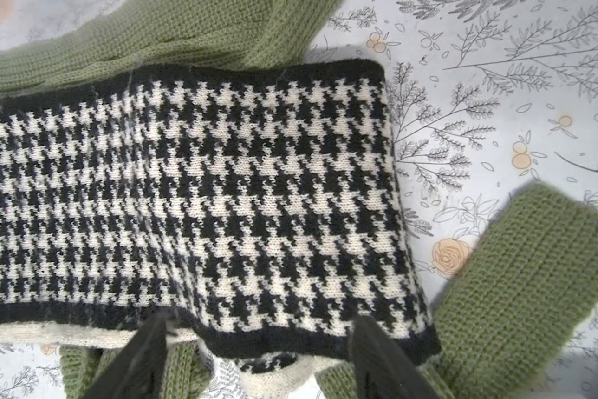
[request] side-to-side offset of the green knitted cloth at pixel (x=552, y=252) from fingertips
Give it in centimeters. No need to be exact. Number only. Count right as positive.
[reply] 22
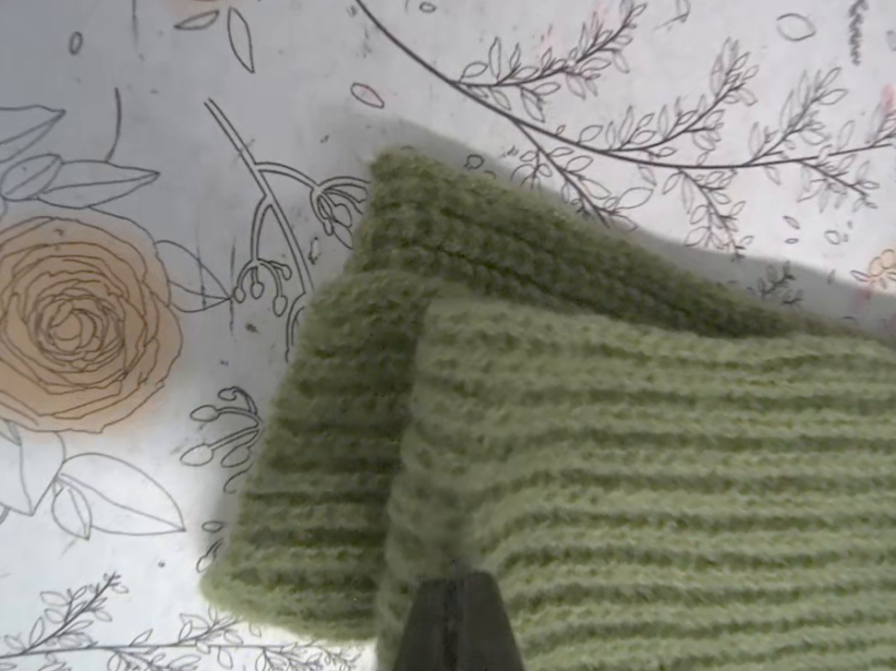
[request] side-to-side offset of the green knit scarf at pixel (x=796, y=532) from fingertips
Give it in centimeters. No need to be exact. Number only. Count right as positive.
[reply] 8
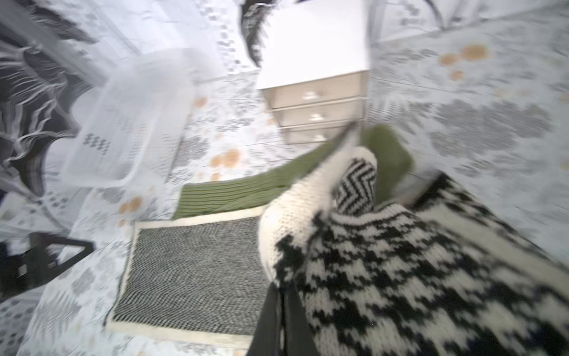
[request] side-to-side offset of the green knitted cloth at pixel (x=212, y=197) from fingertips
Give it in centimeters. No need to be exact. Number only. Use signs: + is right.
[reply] -15
